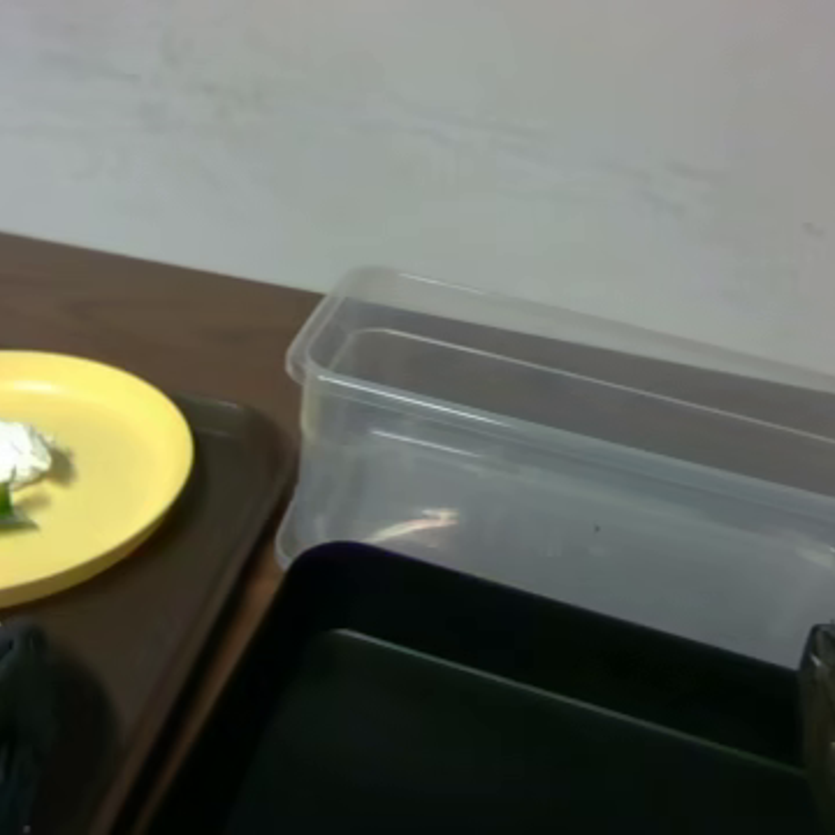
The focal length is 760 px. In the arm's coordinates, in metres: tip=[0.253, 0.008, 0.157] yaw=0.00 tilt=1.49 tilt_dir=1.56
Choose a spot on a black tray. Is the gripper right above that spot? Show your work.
Black tray: at (562, 720)
Going straight down, the gripper lands: below the picture
Offset right in the picture ≈ 0.080 m
Offset up in the picture ≈ 0.134 m
Picture right, in the arm's axes = (cos(yaw), sin(yaw)) = (cos(0.00), sin(0.00)) = (1.000, 0.000)
Picture up, in the arm's axes = (-sin(yaw), cos(yaw)) = (0.000, 1.000)
Move = offset right * picture right + offset up * picture up = 0.080 * (1.000, 0.000) + 0.134 * (0.000, 1.000) = (0.080, 0.134) m
Goal = tip + move = (0.253, 0.008) + (0.080, 0.134) = (0.333, 0.142) m
Length of the move = sqrt(0.080^2 + 0.134^2) = 0.156 m
Lined up (within 0.02 m)? 0.156 >= 0.02, so no
